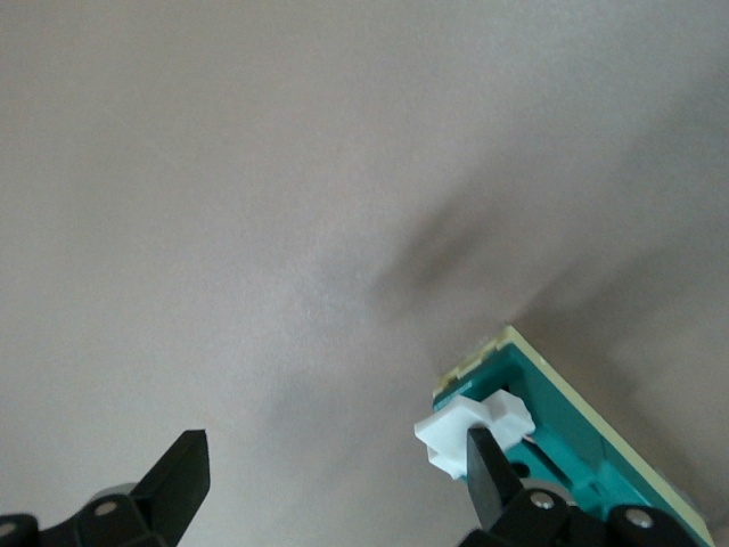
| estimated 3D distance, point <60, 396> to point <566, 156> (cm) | 34.9 |
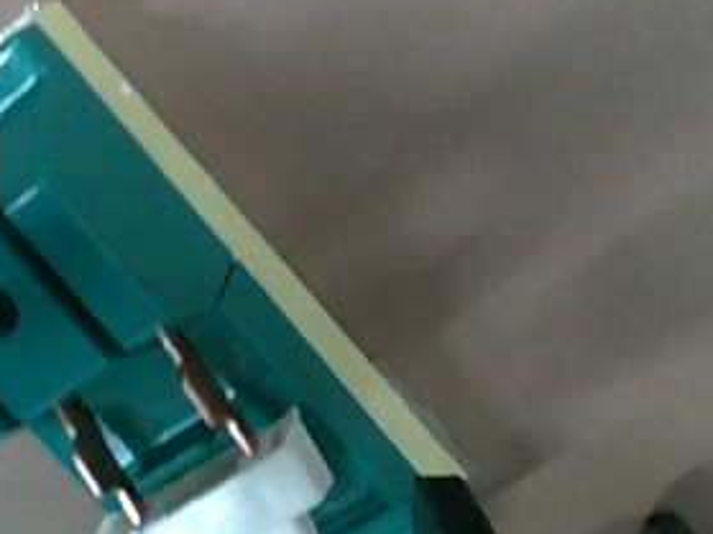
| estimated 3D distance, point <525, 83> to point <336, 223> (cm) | 4.1 |
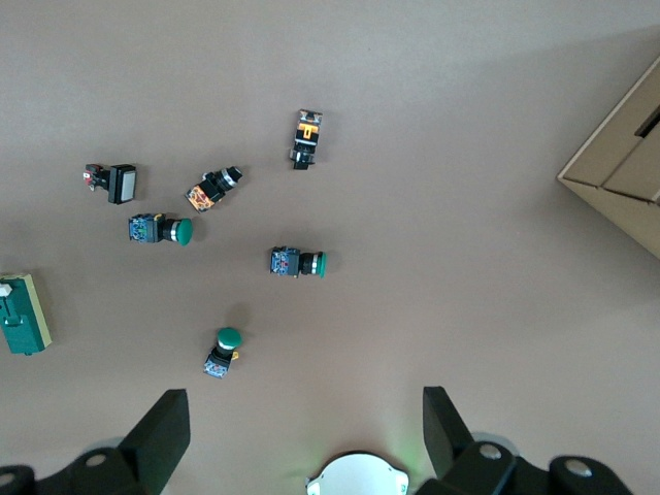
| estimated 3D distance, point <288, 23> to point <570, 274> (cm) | 54.7 |
